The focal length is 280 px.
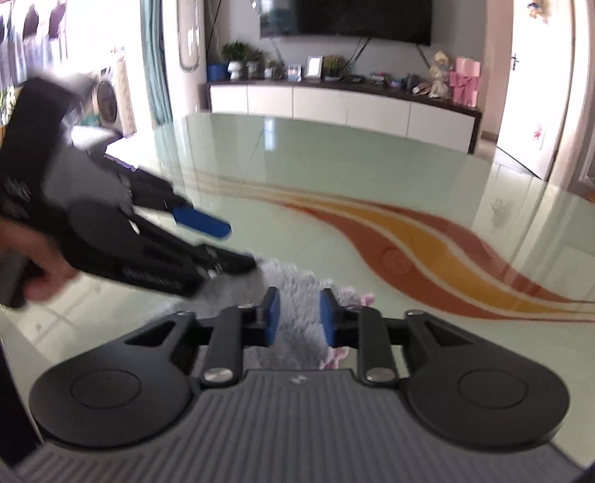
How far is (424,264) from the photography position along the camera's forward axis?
0.23 meters

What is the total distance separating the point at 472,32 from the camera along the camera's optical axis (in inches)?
44.13

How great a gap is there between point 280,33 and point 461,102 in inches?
53.70

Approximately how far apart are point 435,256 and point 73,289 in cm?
35.2

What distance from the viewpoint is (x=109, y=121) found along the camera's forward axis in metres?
2.33

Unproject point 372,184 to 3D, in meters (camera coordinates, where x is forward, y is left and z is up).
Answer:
(0.347, -0.096, 0.061)

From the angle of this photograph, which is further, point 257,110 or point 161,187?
point 257,110

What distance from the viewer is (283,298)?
17.1 centimetres

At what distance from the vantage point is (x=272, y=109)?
1813 millimetres

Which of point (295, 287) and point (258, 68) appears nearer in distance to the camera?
point (295, 287)

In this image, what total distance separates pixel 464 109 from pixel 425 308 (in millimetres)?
1512

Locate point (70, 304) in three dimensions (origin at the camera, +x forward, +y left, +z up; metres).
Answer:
(0.181, 0.211, -0.068)

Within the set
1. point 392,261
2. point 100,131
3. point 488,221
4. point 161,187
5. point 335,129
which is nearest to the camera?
point 161,187

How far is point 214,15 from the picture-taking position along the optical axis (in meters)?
1.78

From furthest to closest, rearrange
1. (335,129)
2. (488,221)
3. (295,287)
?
(335,129) → (488,221) → (295,287)

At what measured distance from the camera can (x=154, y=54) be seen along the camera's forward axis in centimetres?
176.5

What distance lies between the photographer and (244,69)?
1979 millimetres

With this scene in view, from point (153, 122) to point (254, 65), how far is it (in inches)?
42.48

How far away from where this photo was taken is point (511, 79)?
1735mm

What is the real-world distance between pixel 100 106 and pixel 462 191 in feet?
11.24

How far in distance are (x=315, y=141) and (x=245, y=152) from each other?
0.420 feet

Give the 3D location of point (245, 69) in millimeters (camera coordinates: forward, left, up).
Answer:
(1984, 448, 1351)

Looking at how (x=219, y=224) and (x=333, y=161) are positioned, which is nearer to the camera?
(x=219, y=224)
